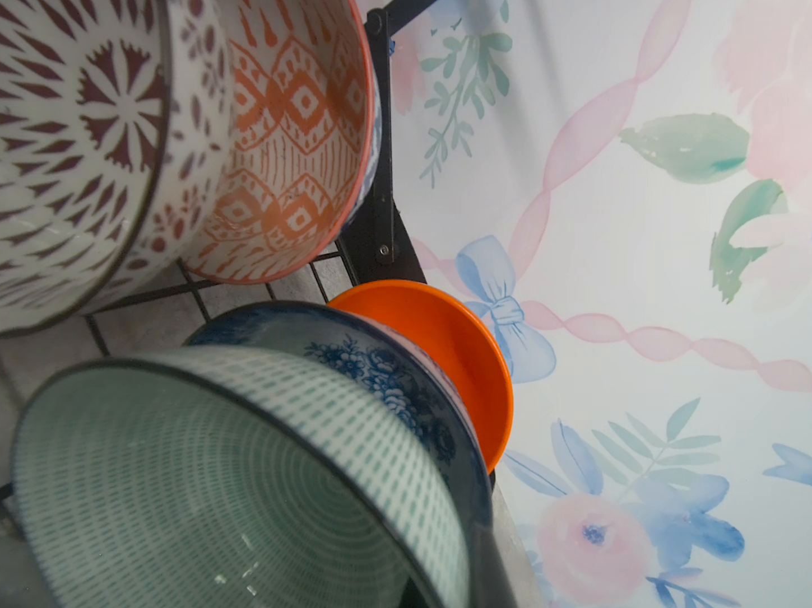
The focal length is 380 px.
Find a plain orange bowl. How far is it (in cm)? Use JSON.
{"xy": [412, 308], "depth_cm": 18.1}
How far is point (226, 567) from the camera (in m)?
0.116
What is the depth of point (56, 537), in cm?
9.3
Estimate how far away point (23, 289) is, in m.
0.097
